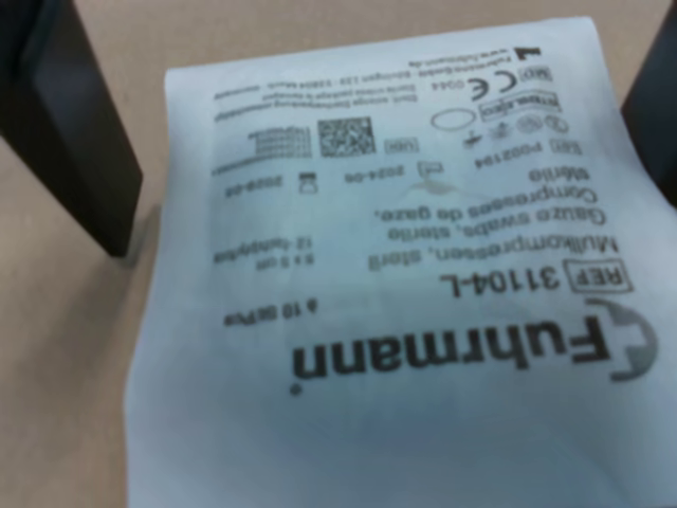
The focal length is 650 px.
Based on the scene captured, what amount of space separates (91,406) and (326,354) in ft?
0.15

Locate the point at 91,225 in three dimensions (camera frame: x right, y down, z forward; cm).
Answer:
(-3.8, -0.4, 10.0)

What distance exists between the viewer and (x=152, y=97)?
13.9 cm

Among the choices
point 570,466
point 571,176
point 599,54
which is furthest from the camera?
point 599,54

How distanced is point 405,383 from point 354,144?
39 millimetres

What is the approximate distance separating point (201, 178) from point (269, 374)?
0.118 ft

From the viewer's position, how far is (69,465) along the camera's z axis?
94mm

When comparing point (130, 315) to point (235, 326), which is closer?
point (235, 326)

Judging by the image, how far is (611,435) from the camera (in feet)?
0.21

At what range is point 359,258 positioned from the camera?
0.263ft

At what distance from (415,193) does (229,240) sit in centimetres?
2.6

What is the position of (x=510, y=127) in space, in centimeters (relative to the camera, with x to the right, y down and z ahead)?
(2.4, -1.8, 9.3)

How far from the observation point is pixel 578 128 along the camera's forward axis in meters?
0.09

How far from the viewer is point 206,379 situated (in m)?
0.07

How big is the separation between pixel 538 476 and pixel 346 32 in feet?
0.38

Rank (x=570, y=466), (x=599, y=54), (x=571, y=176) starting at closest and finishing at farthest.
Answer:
(x=570, y=466) < (x=571, y=176) < (x=599, y=54)

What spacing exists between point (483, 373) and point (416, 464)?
0.01 metres

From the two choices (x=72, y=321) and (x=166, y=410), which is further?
(x=72, y=321)

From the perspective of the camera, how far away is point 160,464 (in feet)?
0.24

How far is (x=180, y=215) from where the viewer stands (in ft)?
0.31

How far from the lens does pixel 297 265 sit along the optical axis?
0.08 meters

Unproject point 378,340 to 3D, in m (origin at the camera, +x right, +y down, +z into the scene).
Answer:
(0.004, 0.010, 0.073)
